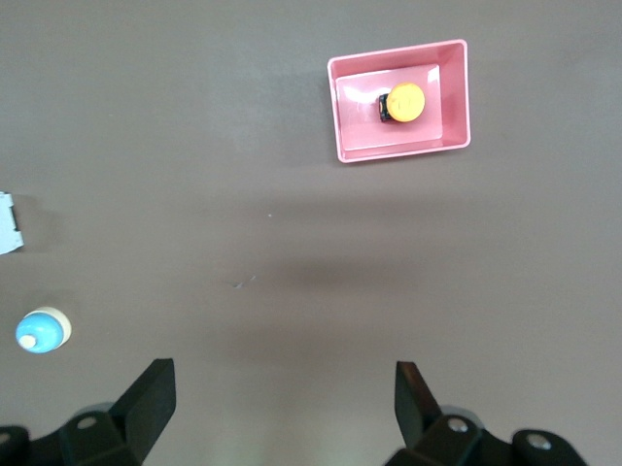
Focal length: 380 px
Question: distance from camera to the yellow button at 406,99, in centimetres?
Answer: Approx. 38.5 centimetres

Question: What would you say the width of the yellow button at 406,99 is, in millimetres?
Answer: Approx. 38 millimetres

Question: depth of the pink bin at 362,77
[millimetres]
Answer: Approx. 455 millimetres

